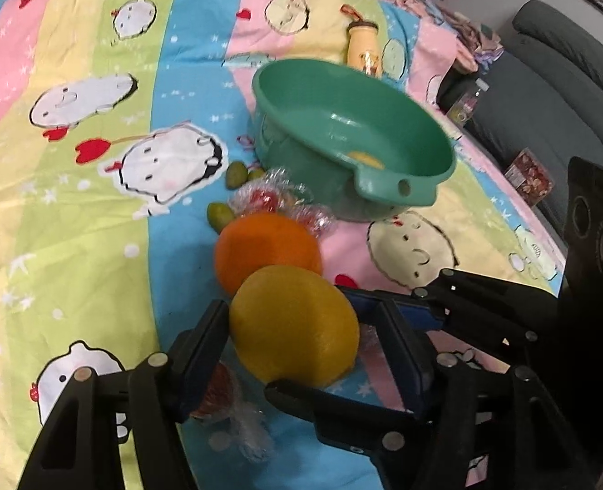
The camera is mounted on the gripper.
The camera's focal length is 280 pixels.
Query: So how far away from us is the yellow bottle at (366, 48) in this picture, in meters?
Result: Estimated at 0.430 meters.
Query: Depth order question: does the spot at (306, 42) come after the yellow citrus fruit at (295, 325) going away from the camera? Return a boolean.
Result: True
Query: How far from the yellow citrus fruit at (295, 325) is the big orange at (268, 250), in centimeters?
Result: Roughly 5.7 centimeters.
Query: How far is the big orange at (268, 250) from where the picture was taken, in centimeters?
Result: The big orange at (268, 250) sits about 14.5 centimeters away.
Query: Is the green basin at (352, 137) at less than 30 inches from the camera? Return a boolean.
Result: True
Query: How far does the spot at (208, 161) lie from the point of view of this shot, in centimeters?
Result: Somewhere near 23.7 centimeters.
